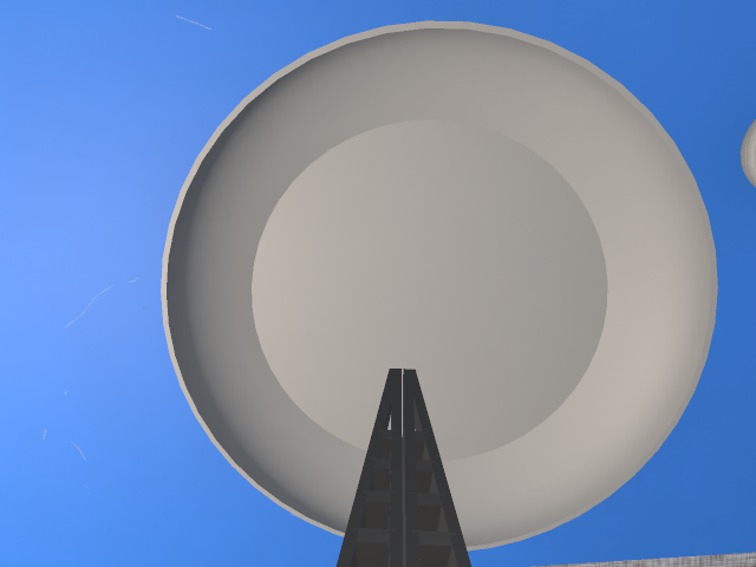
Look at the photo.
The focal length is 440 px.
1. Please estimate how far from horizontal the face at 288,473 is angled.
47°.
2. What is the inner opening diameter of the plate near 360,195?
20.4 cm.
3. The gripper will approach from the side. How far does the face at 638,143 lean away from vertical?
36°.
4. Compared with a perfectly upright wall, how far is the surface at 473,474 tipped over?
59°.
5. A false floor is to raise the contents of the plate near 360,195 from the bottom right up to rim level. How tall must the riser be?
2.5 cm.
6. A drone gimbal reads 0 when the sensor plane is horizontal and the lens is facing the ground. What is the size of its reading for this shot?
14°.
